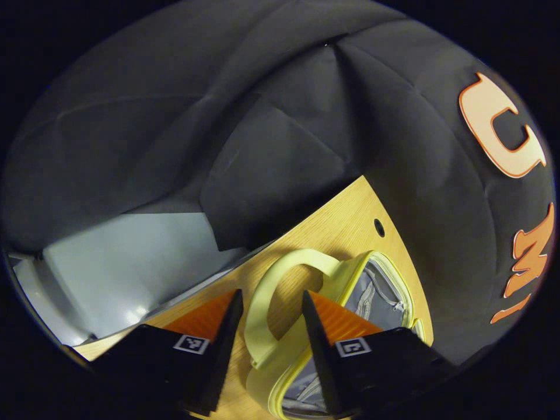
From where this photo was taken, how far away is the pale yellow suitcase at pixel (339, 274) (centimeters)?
18.3cm.
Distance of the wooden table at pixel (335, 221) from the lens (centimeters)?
30.1cm.
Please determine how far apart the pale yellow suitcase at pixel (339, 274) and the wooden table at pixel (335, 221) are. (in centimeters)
13.4cm.
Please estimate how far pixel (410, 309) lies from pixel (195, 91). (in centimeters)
63.1cm.
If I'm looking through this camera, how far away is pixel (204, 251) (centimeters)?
74.0cm.
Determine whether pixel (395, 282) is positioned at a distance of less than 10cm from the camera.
No.
